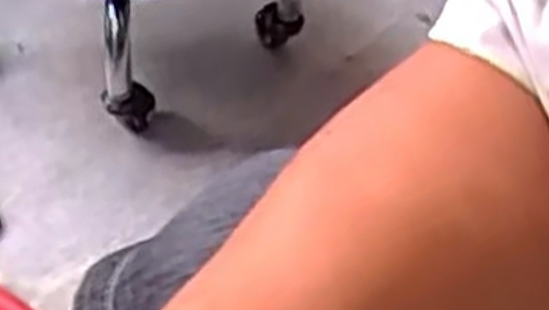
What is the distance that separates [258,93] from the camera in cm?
109.3

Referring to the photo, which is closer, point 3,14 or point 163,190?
point 163,190

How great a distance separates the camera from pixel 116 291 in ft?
1.42

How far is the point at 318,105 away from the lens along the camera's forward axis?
107.8 cm

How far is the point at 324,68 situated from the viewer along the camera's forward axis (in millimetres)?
1114

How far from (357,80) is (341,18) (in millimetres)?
86

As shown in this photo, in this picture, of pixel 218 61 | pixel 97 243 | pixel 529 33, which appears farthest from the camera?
pixel 218 61

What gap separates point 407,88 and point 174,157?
0.68 metres

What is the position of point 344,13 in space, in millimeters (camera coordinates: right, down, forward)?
(72, -145, 1167)

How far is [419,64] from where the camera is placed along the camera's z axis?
1.197 ft

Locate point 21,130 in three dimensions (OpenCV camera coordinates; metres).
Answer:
(-0.228, -0.022, 1.016)

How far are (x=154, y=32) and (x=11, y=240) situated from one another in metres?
0.25

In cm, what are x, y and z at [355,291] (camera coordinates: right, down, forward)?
(2.0, 3.3, 27.8)

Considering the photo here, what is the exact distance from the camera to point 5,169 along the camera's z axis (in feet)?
3.21

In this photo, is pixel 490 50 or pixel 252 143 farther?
pixel 252 143

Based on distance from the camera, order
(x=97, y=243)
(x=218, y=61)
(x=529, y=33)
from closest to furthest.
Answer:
(x=529, y=33) → (x=97, y=243) → (x=218, y=61)

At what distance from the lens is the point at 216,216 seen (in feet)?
1.38

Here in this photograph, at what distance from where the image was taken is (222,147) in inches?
40.71

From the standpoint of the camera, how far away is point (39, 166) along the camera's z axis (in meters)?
0.99

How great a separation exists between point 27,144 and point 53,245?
113 millimetres

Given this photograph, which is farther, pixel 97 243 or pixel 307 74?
pixel 307 74

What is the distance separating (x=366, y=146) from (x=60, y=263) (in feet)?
2.09

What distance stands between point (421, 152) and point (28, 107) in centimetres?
76.9
